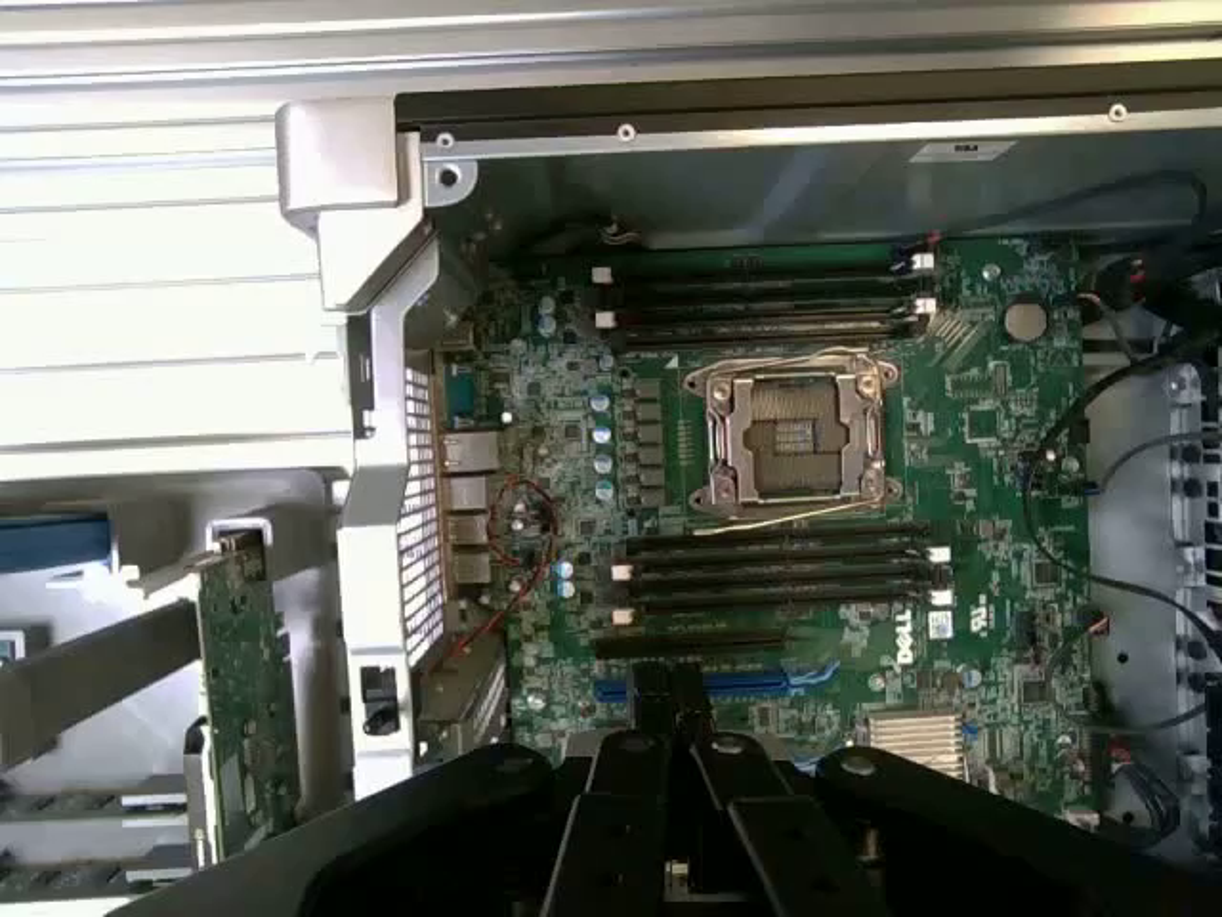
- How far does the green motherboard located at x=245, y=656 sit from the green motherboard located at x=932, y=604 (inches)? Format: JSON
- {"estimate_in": 12.4}
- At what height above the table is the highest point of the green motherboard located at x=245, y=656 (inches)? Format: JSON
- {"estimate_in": 2.9}
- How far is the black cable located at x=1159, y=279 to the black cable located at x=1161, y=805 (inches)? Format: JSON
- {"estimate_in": 9.8}
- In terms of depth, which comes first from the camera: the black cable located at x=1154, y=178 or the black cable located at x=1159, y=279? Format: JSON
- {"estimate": "black cable located at x=1154, y=178"}
